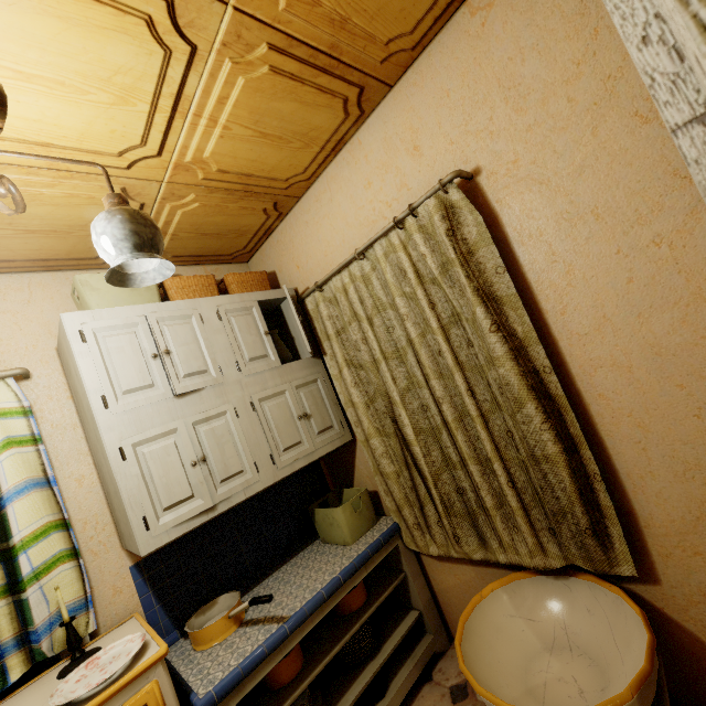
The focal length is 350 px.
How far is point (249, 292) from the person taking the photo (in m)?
2.23

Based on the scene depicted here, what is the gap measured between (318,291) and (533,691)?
2.08 m

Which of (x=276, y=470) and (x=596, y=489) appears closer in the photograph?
(x=596, y=489)

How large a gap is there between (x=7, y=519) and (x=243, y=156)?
1.94m

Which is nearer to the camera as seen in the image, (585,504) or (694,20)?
(694,20)

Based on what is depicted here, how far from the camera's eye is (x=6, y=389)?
1.67 metres

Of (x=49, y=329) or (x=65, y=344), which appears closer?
(x=65, y=344)

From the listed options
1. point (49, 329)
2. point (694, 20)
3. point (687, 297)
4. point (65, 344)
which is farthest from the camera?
point (49, 329)

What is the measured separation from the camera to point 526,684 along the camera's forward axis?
138cm

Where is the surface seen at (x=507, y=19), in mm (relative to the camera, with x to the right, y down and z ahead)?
(573, -1234, 1306)

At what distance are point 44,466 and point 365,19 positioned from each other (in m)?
2.36

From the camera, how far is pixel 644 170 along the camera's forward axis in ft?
3.75

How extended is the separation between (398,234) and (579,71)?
0.84 m

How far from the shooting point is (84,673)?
1.33 m

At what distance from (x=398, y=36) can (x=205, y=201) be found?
120 centimetres

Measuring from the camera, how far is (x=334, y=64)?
56.5 inches

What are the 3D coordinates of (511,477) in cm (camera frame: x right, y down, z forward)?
(71, 56, 158)

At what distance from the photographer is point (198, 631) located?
165 cm

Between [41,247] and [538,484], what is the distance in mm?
2609

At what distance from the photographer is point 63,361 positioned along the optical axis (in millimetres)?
1838

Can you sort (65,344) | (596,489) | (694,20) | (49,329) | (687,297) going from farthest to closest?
(49,329), (65,344), (596,489), (687,297), (694,20)

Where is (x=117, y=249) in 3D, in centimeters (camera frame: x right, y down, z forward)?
(-71, -31, 106)

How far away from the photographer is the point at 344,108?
1685 mm
